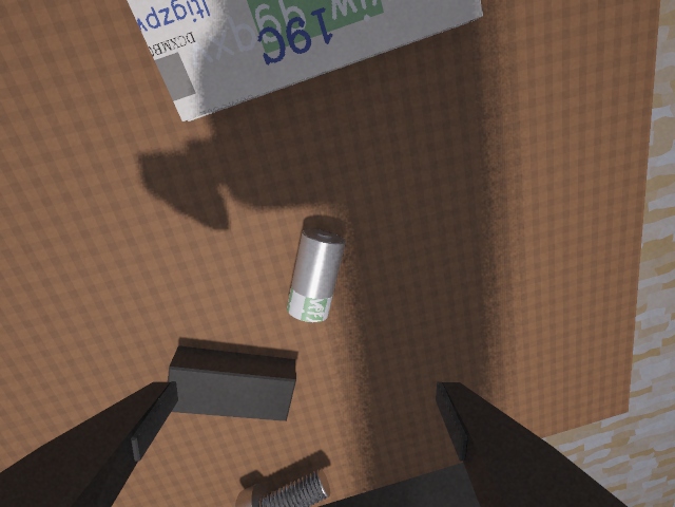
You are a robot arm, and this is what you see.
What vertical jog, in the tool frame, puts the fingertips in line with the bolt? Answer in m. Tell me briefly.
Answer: Approximately 0.155 m down.
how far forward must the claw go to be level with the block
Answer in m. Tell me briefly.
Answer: The block: 0.083 m.
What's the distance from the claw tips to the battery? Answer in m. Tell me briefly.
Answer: 0.084 m, roughly.
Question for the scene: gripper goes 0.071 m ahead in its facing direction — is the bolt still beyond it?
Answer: Yes
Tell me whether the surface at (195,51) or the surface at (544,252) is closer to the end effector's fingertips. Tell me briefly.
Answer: the surface at (195,51)
